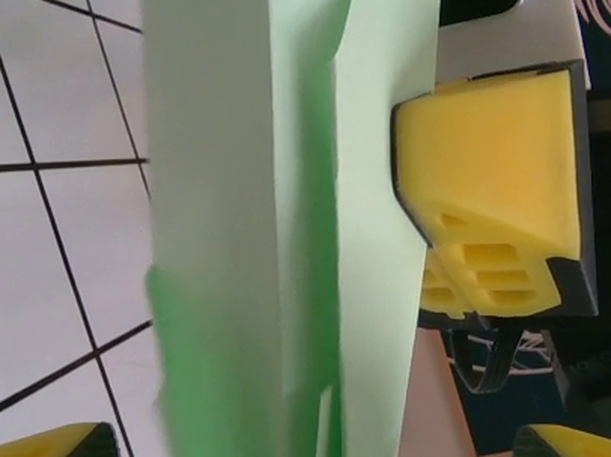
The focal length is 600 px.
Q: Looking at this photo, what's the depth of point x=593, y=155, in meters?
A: About 0.157 m
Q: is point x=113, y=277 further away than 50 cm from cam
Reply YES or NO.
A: NO
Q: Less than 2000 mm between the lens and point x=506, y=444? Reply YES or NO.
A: YES
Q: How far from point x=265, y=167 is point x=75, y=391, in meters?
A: About 0.249 m
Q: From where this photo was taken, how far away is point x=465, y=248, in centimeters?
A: About 11.4 cm
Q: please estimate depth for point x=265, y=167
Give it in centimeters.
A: About 7.5 cm
